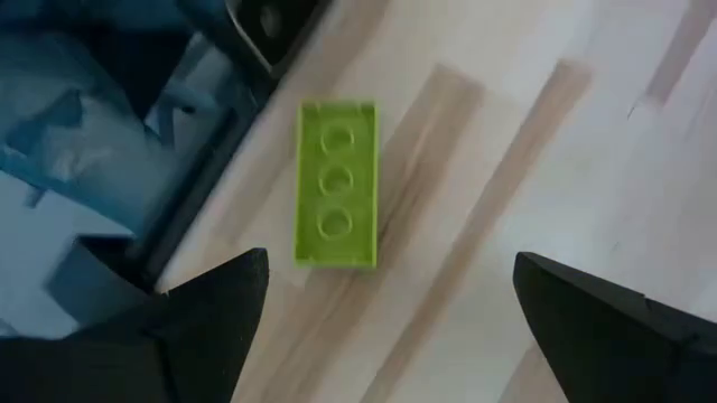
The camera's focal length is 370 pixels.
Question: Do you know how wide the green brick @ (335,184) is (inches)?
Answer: 1.2

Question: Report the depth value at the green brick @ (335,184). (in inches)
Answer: 5.5

